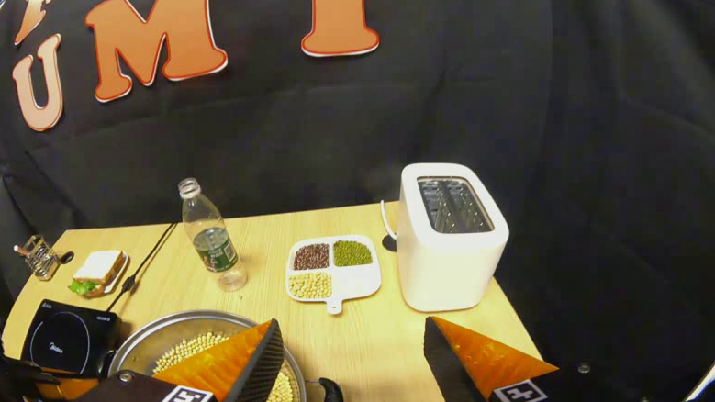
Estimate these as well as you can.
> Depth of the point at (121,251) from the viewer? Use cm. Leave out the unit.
50.2
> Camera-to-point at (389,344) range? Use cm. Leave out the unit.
35.3
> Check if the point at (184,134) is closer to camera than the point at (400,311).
no
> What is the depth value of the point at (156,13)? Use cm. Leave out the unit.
37.0
